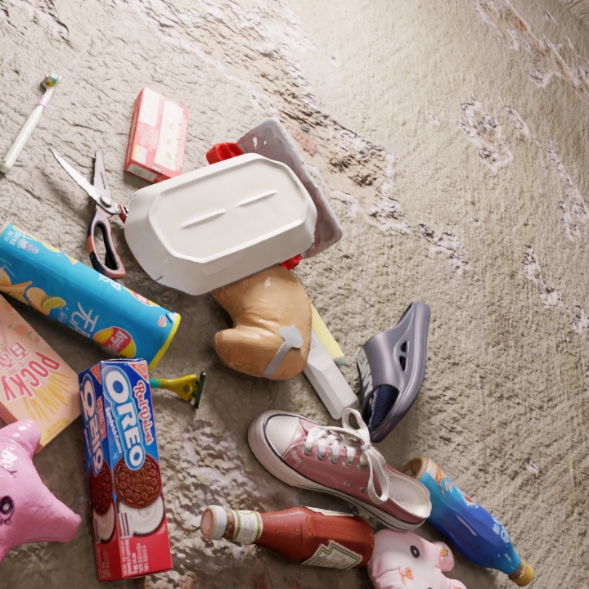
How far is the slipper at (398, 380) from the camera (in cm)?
103.3
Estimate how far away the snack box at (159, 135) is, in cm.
104.9
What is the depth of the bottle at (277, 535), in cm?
82.3
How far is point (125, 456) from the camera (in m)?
0.706
